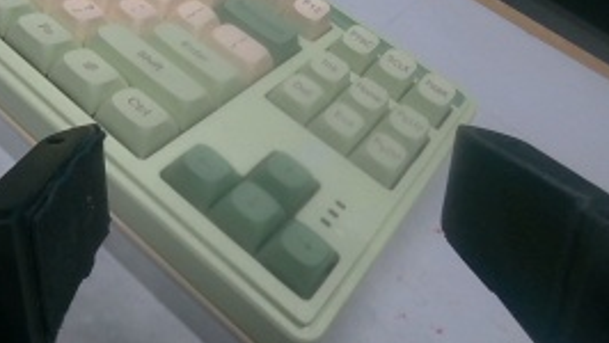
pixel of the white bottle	White bottle not found
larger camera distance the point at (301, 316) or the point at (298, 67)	The point at (298, 67)
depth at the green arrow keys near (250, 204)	14.7 cm
